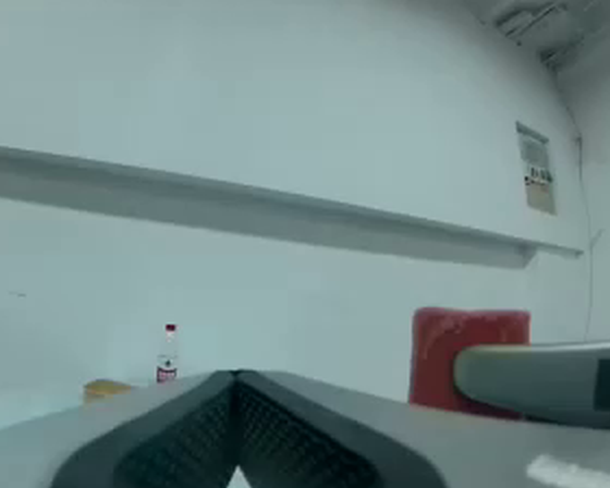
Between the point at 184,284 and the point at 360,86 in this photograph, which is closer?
the point at 184,284

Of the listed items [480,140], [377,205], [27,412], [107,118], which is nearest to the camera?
[27,412]

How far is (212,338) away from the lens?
46.80 inches

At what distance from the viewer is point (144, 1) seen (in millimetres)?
1020

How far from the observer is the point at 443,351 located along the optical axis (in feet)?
0.55

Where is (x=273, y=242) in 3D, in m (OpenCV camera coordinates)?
(-0.126, -0.004, 1.334)

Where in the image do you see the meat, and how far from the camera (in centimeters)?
(438, 336), 16.9 centimeters

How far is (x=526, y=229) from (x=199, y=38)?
2019mm

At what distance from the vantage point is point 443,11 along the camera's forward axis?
1.84 meters

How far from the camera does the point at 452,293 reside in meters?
1.76

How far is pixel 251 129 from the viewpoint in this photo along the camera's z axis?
1.16 meters

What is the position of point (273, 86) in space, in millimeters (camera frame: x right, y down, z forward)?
(-107, -629, 1225)

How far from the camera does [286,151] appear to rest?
1217 mm

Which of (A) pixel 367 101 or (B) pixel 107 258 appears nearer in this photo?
(B) pixel 107 258

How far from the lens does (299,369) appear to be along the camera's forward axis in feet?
4.39

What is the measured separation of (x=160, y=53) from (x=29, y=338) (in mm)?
1183

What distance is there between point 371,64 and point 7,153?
5.272 feet

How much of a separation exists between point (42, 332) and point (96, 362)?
229 millimetres
